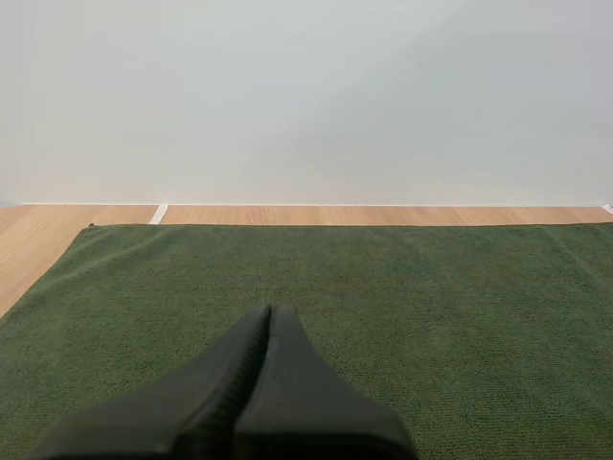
the green towel seen at <402, 287> depth: 14 in
measured depth of the point at <354, 315>: 13 in
the point at <247, 80> depth estimate: 16 in
the point at <248, 181> distance from lens: 19 in
depth reading for the point at <486, 80>: 17 in
